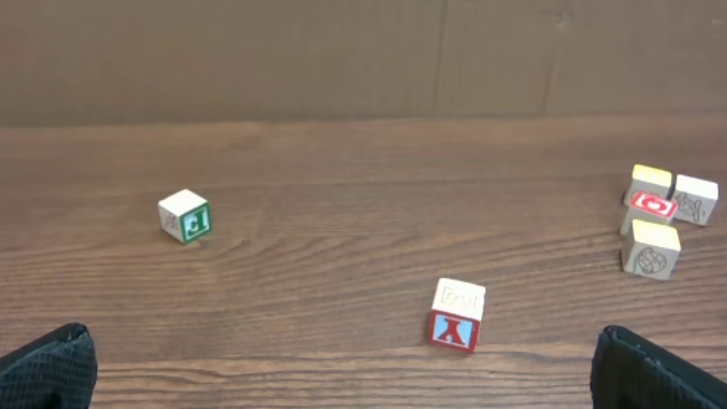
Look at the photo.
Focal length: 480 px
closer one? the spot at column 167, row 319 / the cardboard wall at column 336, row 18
spot at column 167, row 319
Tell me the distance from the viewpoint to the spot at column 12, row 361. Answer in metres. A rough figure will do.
0.07
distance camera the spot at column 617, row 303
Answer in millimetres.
351
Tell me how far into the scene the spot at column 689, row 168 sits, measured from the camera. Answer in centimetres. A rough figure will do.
53
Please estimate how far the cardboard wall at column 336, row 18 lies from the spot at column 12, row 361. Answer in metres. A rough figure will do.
0.55
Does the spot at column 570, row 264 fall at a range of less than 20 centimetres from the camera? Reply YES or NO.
NO.
